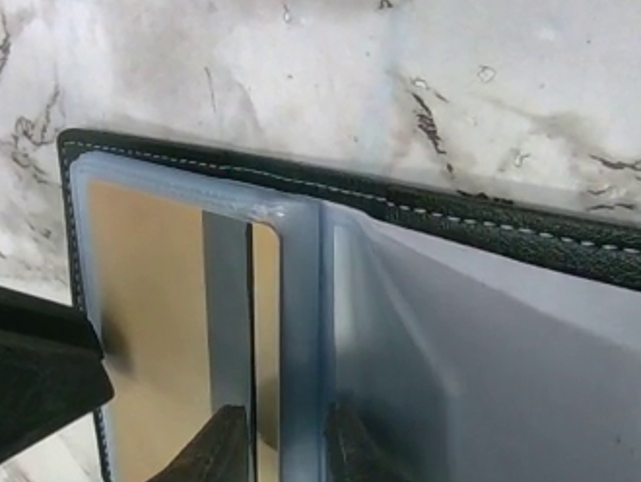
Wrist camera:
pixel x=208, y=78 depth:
0.16 m
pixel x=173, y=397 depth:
0.17 m
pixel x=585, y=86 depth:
0.11 m
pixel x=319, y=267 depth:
0.14 m
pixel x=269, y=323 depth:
0.14 m
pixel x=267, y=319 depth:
0.14 m
